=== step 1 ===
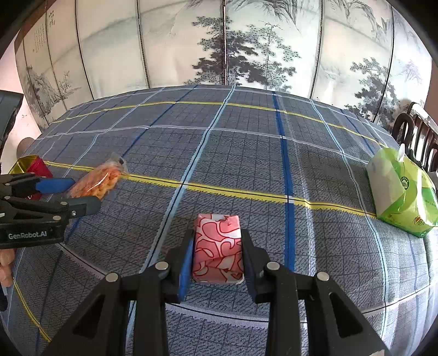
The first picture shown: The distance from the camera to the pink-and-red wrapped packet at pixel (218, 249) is 9.9 centimeters.
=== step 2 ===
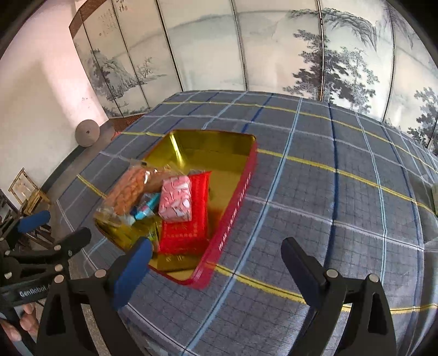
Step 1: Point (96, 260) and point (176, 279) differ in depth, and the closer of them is point (176, 279).
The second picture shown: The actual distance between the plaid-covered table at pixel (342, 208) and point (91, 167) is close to 60.8 centimeters.
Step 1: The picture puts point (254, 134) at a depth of 22.4 centimeters.
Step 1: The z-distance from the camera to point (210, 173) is 17.5 centimeters.
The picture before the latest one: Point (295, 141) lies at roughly 21.5 centimeters from the camera.
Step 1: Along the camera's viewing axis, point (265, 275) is 7.3 centimeters out.
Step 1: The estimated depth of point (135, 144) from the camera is 21.9 centimeters.
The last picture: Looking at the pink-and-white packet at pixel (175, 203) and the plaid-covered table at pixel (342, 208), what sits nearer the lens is the pink-and-white packet.
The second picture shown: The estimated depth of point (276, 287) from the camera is 15.4 centimeters.
